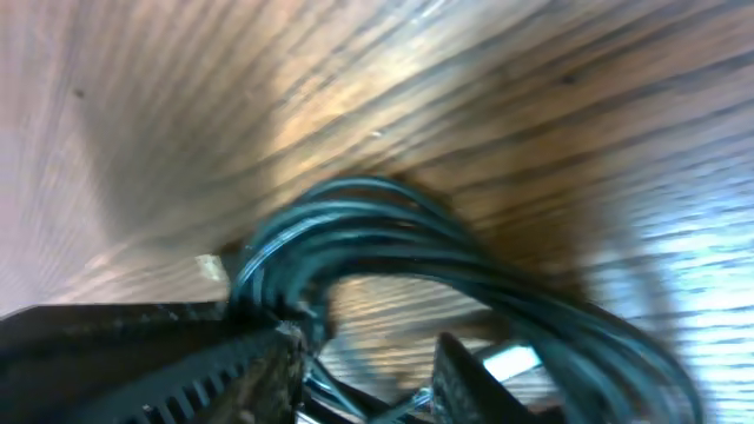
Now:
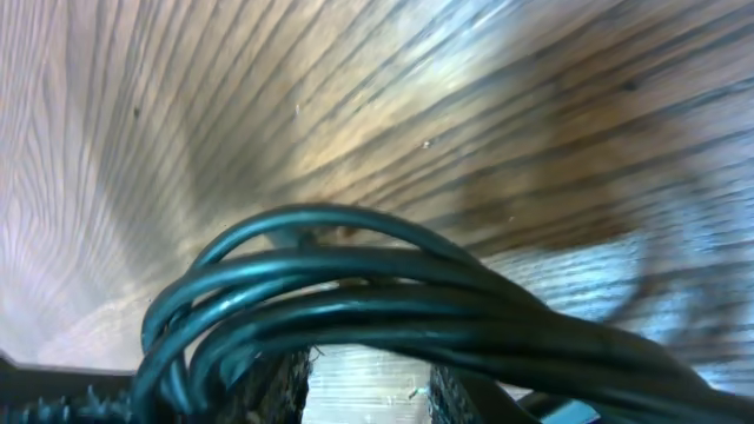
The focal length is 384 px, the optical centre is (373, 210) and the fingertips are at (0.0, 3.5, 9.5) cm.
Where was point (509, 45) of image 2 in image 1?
[456, 35]
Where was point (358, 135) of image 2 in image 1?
[309, 123]
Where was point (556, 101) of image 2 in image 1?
[502, 92]
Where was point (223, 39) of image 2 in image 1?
[171, 18]
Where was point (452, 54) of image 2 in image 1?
[402, 42]
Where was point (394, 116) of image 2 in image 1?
[344, 103]
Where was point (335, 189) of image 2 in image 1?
[286, 178]
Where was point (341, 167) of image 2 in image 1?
[292, 156]
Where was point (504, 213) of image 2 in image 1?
[451, 205]
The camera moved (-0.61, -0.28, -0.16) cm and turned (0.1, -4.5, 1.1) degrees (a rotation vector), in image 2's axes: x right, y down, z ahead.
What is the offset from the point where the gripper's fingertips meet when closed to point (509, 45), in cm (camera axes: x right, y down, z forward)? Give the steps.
Same point in image 1: (456, 35)
Lens distortion: small
Corrected for the turn = (456, 35) rotated by (-0.1, 4.5, -1.1) degrees = (485, 30)
Shift in x = 485 − 509 = -24 px
Pixels from centre = 485 − 373 = 112 px
Depth = (focal length × move right − pixels from centre × move ahead) / shift = (384 × (-0.61) − 112 × (-0.16)) / (-24) = (-234.24 − (-17.92)) / (-24) = -216.32 / (-24) = 9.0 cm
Right of the camera = (x − centre x) × depth / focal length = (509 − 373) × 9.0 / 384 = 3.2 cm
Down from the camera = (y − centre y) × depth / focal length = (45 − 210) × 9.0 / 384 = -3.9 cm
From the fingertips = (right, down, depth) − fingertips = (3.2, -3.9, 9.0) − (0.0, 3.5, 9.5) = (3.2, -7.4, -0.5) cm
Between the fingers? no
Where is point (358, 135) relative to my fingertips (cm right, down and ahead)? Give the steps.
Same point in image 1: (309, 123)
Lens distortion: small
Corrected for the turn = (309, 123) rotated by (-0.1, 4.5, -1.1) degrees = (338, 126)
Shift in x = 338 − 358 = -20 px
Pixels from centre = 338 − 373 = -35 px
Depth = (focal length × move right − pixels from centre × move ahead) / shift = (384 × (-0.61) − (-35) × (-0.16)) / (-20) = (-234.24 − 5.6) / (-20) = -239.84 / (-20) = 12.0 cm
Right of the camera = (x − centre x) × depth / focal length = (358 − 373) × 12.0 / 384 = -0.5 cm
Down from the camera = (y − centre y) × depth / focal length = (135 − 210) × 12.0 / 384 = -2.3 cm
From the fingertips = (right, down, depth) − fingertips = (-0.5, -2.3, 12.0) − (0.0, 3.5, 9.5) = (-0.5, -5.8, 2.5) cm
Between the fingers? no
